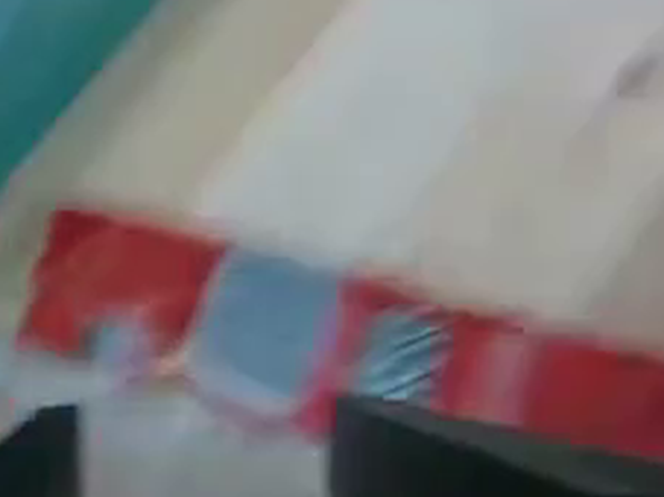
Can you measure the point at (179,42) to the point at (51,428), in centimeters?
The vector from the point at (179,42) to the point at (51,428) has a length of 19.2 cm.

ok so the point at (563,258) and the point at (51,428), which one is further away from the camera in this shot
Of the point at (563,258) and the point at (51,428), the one with the larger depth is the point at (563,258).

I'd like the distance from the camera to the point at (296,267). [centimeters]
Relative to the camera, the point at (296,267) sits at a depth of 23.3 cm.

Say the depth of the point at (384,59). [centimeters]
The photo places the point at (384,59) at a depth of 26.7 cm.

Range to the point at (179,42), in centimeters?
From the look of it, the point at (179,42) is 26.8 cm from the camera.

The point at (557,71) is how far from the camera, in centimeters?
The camera depth at the point at (557,71) is 26.7 cm.

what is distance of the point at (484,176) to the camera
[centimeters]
The photo places the point at (484,176) at a depth of 25.3 cm.

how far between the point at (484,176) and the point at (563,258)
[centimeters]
Measured point to point, the point at (484,176) and the point at (563,258) are 2.8 cm apart.

